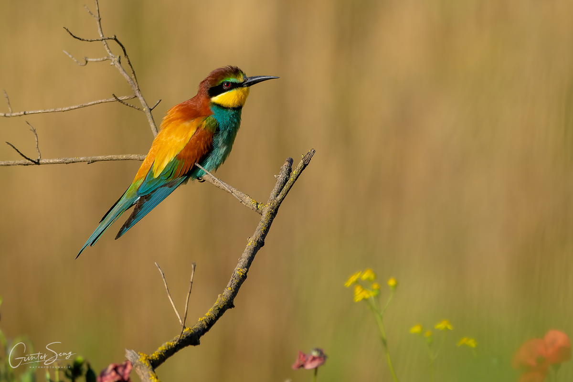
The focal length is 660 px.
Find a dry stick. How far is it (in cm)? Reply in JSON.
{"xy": [188, 299], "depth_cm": 61.0}
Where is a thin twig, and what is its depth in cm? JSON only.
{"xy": [234, 280], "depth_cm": 67.9}
